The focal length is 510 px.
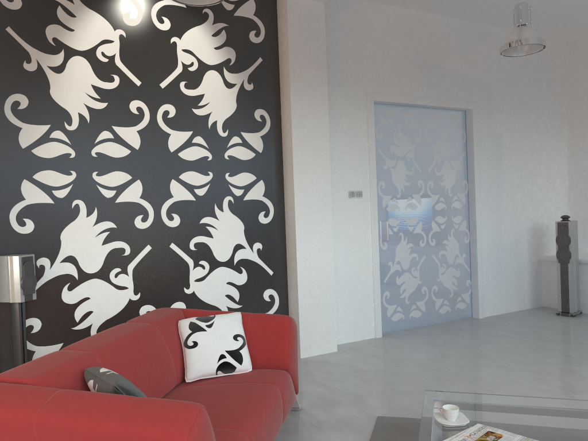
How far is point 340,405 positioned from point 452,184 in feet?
11.1

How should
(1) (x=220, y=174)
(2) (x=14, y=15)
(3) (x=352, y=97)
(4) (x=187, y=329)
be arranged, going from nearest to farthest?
(4) (x=187, y=329) < (2) (x=14, y=15) < (1) (x=220, y=174) < (3) (x=352, y=97)

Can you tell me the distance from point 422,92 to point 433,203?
49.0 inches

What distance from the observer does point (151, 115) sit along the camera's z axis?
13.9 ft

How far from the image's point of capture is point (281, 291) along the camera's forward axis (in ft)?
15.7

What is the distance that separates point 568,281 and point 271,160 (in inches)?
151

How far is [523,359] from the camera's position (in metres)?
4.39

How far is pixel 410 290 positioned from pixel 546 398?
2.93 meters

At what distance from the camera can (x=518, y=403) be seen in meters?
2.68

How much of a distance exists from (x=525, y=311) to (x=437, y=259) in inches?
57.7

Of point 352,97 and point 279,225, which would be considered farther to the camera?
point 352,97

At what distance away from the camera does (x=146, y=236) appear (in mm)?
4207

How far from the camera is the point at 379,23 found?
536 centimetres

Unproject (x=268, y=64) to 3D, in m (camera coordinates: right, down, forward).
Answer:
(-0.24, -1.46, 4.74)

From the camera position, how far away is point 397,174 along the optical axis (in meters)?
5.58

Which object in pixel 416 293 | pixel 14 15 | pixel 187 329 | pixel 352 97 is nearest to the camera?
pixel 187 329

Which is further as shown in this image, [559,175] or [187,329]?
[559,175]

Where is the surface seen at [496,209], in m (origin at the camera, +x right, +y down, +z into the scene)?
(2.46, -0.14, 6.18)

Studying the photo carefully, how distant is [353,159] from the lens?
5.19 metres

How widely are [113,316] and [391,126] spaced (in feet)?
11.2

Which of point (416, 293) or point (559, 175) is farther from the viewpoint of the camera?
point (559, 175)

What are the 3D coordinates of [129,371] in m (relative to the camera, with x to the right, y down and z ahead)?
(-0.81, 0.75, 2.52)

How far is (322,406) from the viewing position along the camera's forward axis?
3503 millimetres
